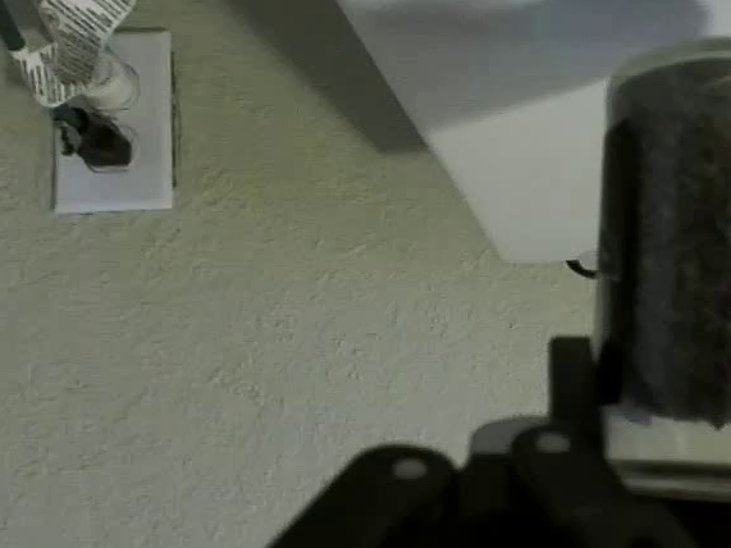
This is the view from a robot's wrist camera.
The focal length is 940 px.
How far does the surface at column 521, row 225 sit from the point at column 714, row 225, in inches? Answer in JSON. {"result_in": 9.1}
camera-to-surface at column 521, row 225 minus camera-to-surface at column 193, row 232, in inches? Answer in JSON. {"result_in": -7.9}
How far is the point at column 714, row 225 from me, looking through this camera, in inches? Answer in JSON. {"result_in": 5.6}
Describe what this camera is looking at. The view shows a textured, pale wall with a white outlet plate at the upper left, where a cord with a printed label hangs near the plugs. A white, smooth-sided object juts in from the top, and a clear container with dark contents is close to the camera on the right. Blurry dark gripper parts show along the bottom.
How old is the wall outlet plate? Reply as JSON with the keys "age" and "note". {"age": null, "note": "The photo doesn't show how old the outlet plate is, so I can't tell."}
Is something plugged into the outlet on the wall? Yes, there are plugs in the wall outlet.
